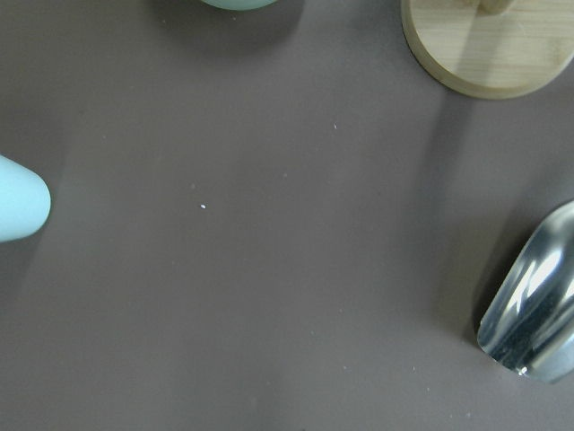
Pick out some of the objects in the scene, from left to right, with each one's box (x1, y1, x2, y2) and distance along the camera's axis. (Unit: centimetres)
- light blue cup: [0, 155, 51, 242]; 30.8 cm
- round wooden stand: [402, 0, 574, 99]; 33.3 cm
- metal scoop: [477, 201, 574, 383]; 30.9 cm

